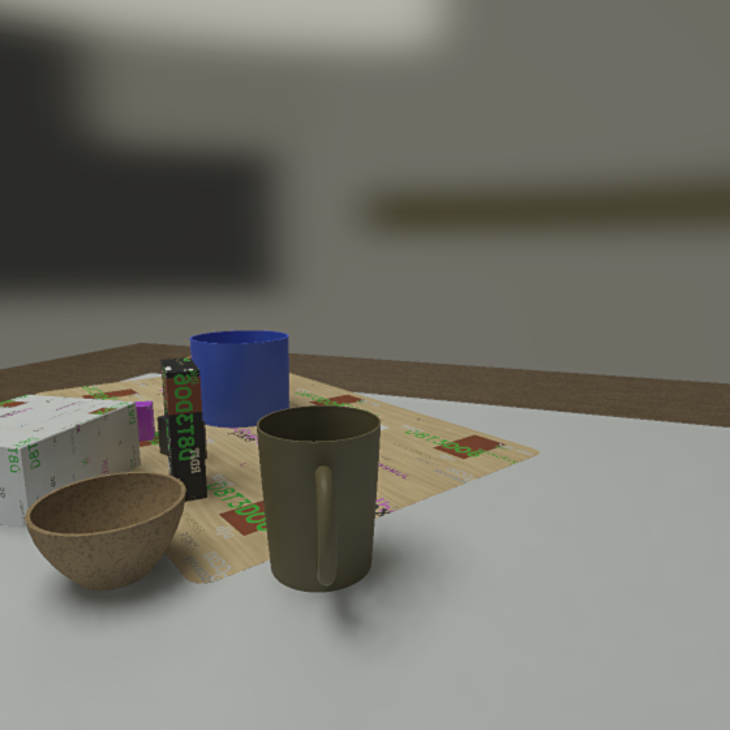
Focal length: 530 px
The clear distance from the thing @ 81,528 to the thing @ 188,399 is 5.0 centimeters.
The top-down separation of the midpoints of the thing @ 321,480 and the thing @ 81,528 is 13.3 centimeters.
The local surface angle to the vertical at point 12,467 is 0°.
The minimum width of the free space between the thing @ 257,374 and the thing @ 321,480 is 27.2 centimeters.
